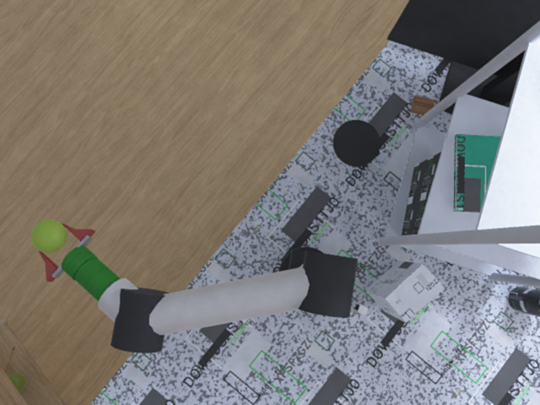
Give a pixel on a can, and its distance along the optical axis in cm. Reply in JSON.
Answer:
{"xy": [539, 303], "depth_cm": 91.0}

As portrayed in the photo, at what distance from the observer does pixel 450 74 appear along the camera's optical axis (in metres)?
1.064

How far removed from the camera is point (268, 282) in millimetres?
769

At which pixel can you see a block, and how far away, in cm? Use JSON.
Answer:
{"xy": [421, 105], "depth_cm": 104.6}

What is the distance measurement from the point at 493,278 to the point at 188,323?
652 millimetres

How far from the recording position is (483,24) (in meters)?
0.841

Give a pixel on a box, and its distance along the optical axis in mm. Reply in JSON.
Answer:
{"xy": [405, 289], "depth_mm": 872}

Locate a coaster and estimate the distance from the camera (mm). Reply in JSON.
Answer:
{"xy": [356, 143], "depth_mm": 1052}

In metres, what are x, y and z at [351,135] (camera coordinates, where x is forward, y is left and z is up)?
(1.054, -0.179, 0.148)

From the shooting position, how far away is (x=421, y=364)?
39.97 inches

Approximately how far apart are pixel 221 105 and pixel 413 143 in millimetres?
999

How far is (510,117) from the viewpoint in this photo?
60.2cm

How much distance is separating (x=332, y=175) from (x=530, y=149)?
1.606 feet

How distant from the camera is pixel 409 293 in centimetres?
87.1

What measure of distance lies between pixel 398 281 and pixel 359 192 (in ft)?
0.758

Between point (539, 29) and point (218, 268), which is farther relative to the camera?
point (218, 268)

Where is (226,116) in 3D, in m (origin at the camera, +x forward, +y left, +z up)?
(1.876, 0.170, 0.338)

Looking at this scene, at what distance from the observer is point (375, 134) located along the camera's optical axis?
1.055 metres

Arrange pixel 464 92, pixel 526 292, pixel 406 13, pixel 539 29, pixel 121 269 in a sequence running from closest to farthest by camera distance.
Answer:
pixel 539 29 → pixel 464 92 → pixel 406 13 → pixel 526 292 → pixel 121 269

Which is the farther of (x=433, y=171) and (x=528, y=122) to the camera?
(x=433, y=171)

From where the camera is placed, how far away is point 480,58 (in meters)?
0.954
